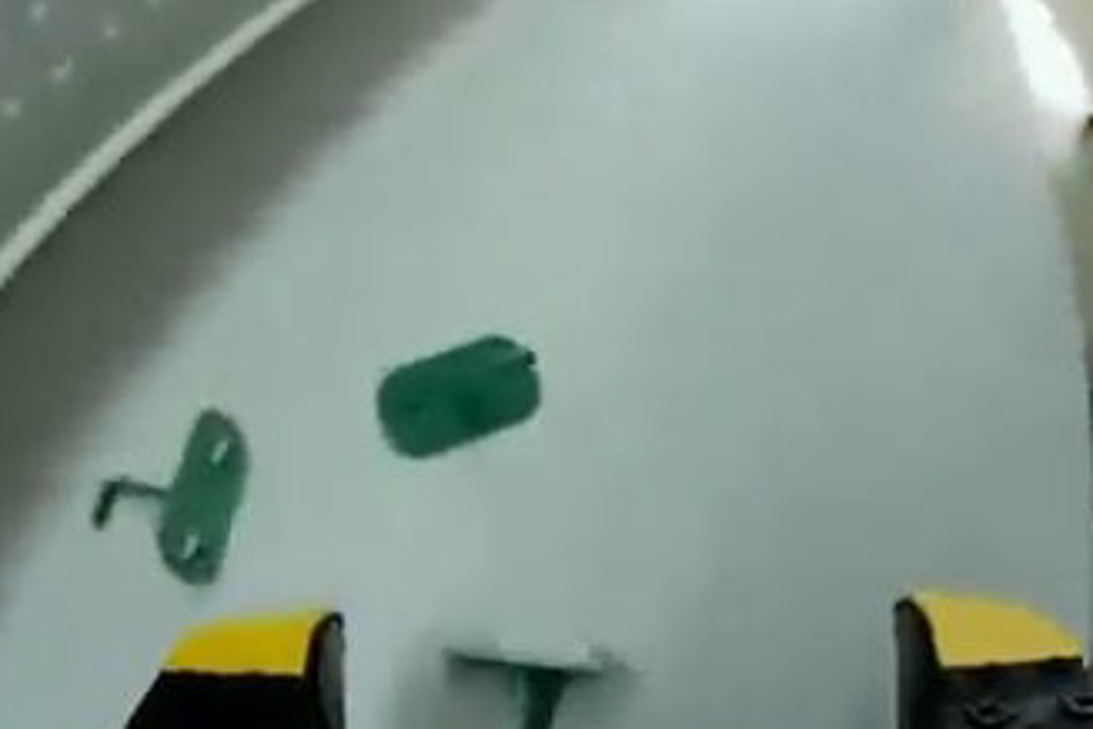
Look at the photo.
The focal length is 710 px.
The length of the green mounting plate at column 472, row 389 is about 1.7 inches.
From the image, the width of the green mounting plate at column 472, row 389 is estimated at 0.9 inches.
